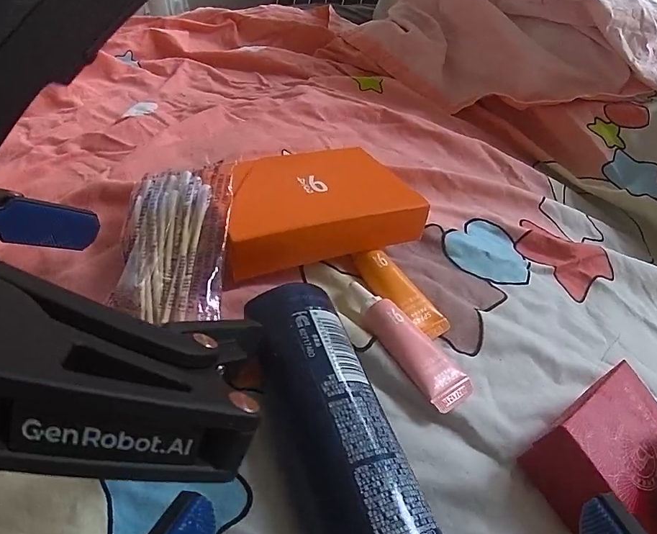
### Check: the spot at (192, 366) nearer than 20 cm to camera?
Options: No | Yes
Yes

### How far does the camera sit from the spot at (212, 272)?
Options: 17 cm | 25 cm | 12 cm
17 cm

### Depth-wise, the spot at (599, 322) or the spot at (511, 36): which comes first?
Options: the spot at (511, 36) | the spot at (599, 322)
the spot at (599, 322)

